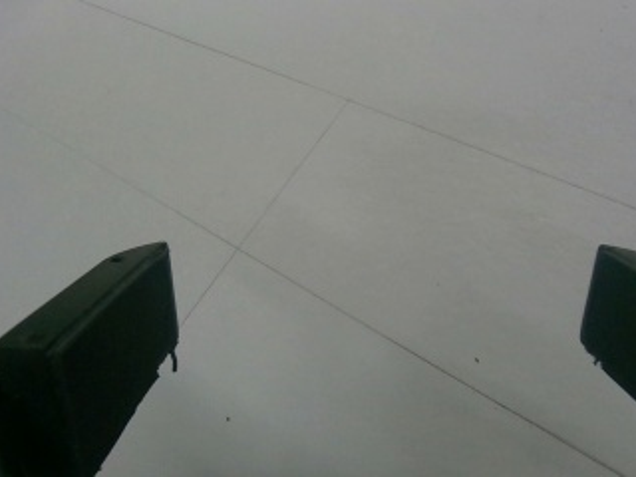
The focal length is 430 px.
I need to know: is the surface at (454,52) over 50 centimetres from the camera?
No.
Is the surface at (579,265) further away from the camera than the surface at (396,100)?
No.
I'd like the distance from the camera to the surface at (281,150).
21.4 centimetres.
Tell me how far it is between the surface at (454,52) and the surface at (297,257).
13.3 centimetres.
If you stretched a string from the surface at (267,408) straight to the surface at (52,366), how long would it be?
11.7 centimetres.
